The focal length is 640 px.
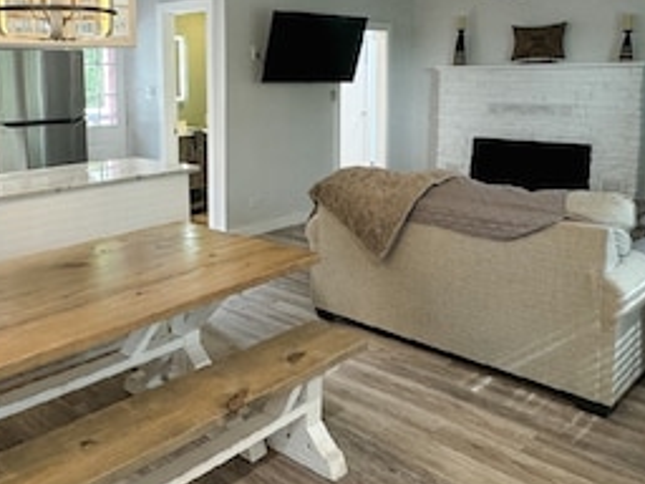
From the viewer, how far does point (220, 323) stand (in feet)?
12.5

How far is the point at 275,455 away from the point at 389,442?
46 cm

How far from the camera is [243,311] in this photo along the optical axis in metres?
3.99

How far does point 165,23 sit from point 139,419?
4653mm

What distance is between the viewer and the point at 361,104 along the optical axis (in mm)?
7359

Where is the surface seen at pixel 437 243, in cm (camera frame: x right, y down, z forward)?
(52, -2, 320)

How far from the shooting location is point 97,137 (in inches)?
257

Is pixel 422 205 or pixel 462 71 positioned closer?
pixel 422 205

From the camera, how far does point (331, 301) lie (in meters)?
3.81

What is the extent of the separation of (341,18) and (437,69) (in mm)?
1470

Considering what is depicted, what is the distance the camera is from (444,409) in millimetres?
2995

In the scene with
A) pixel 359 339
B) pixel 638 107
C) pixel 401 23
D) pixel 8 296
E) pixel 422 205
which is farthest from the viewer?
pixel 401 23

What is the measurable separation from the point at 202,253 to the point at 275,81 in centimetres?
340

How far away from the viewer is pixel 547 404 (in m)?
3.07

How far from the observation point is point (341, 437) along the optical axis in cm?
275

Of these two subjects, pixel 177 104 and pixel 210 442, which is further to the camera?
pixel 177 104

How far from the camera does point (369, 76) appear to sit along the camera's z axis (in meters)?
7.27

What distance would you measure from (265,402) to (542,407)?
4.41 feet

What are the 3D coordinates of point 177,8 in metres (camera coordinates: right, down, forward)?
(-1.34, -2.15, 5.53)

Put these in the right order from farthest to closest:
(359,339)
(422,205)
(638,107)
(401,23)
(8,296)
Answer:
(401,23) > (638,107) > (422,205) > (359,339) > (8,296)

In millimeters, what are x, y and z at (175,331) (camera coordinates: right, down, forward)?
(-701, 395, 3004)

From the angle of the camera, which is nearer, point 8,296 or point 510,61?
point 8,296
